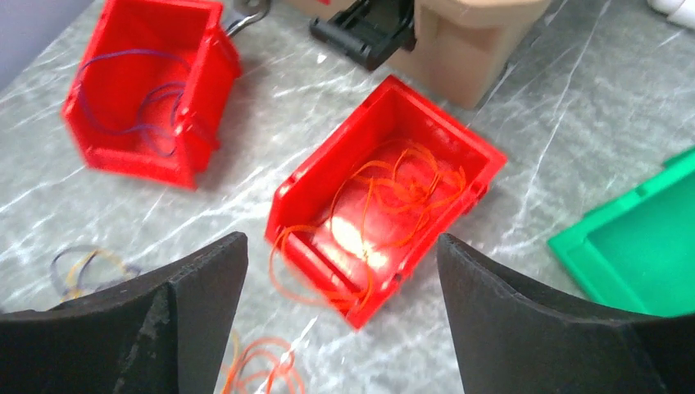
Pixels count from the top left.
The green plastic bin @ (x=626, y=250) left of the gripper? No.
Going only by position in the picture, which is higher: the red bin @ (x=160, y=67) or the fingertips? The red bin @ (x=160, y=67).
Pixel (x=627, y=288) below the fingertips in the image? Yes.
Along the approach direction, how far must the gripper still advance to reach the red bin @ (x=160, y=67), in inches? 12.0 inches.
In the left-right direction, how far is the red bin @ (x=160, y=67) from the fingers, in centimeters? 22.6 centimeters left.
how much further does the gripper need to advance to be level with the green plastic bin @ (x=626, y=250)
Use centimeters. 8.2 centimeters.
